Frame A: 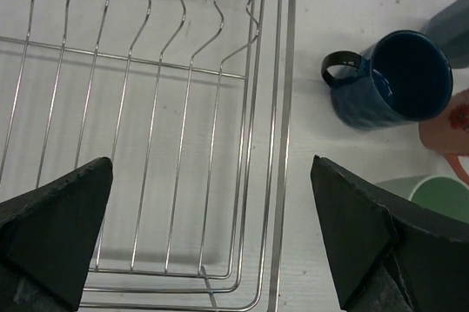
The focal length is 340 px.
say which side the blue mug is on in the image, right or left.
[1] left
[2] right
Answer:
[2] right
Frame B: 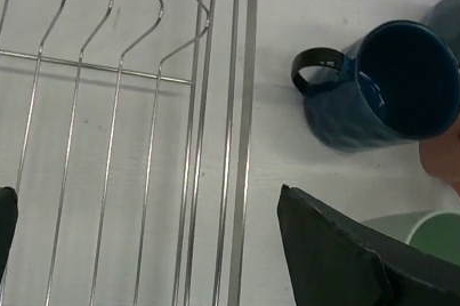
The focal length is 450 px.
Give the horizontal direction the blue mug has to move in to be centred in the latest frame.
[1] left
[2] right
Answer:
[1] left
